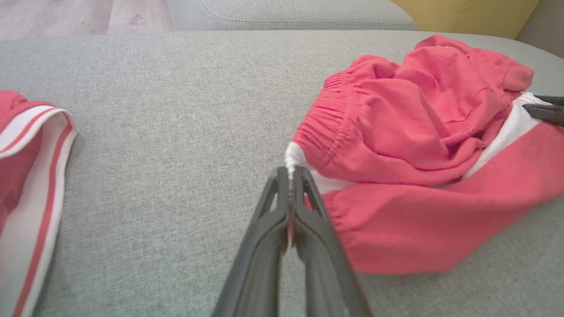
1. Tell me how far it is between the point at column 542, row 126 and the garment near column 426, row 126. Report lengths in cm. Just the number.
13.4
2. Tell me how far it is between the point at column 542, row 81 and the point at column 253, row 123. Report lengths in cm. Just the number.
49.2
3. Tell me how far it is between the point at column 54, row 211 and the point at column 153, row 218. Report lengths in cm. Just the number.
5.0
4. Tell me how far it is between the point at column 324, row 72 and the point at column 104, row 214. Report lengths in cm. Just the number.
24.1
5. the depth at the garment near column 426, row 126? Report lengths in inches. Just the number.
6.9
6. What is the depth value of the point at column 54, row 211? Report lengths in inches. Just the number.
5.7
